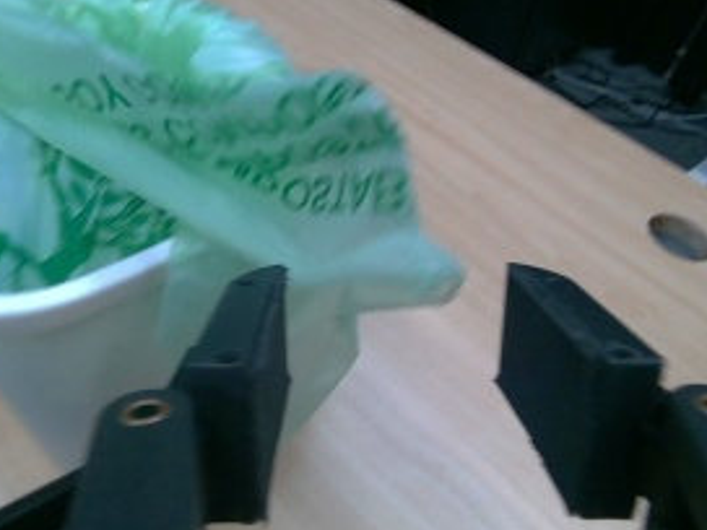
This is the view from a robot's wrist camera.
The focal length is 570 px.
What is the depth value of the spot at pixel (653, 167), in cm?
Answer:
47.5 cm.
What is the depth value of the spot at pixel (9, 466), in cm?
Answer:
24.2 cm.
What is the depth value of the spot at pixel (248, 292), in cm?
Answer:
9.1 cm.
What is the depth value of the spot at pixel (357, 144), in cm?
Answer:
14.1 cm.
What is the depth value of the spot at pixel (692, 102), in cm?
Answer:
193.3 cm.
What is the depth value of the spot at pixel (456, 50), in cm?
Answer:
56.0 cm.
